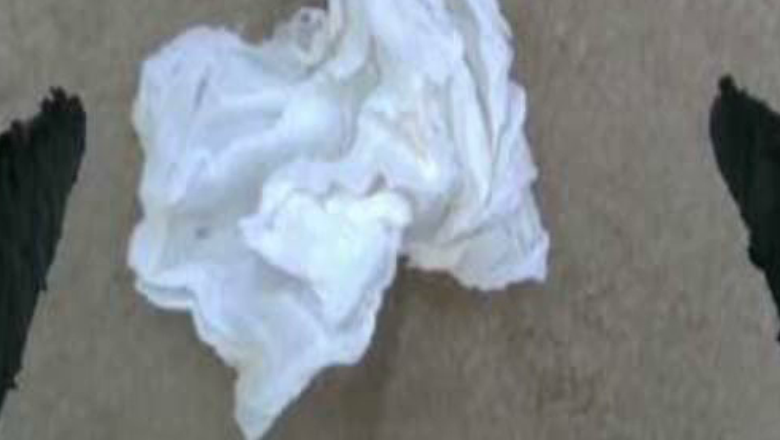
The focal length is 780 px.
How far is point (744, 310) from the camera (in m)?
0.207
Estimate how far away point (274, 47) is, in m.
0.222
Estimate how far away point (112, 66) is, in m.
0.235
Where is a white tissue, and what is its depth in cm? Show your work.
Location: (352, 142)
Edges: (132, 236), (506, 25)
Span in the image = √((506 − 132)² + (236 − 25)²) = 429 px
True span ≈ 11.3 cm
Depth = focal length × true span ÷ span in the image = 780 × 11.3 ÷ 429 = 20.5 cm
